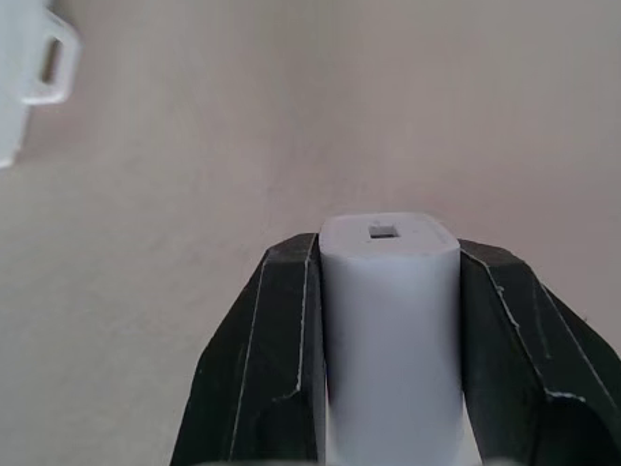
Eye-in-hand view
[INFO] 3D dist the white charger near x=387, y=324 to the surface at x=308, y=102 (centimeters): 7
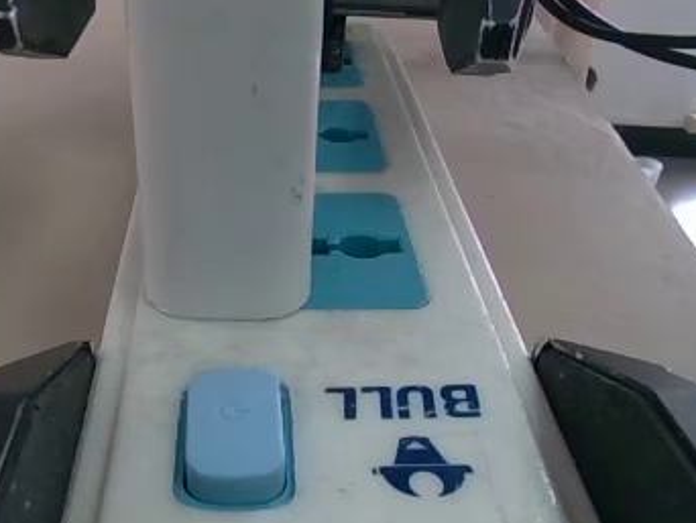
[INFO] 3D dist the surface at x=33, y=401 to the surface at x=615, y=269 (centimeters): 14
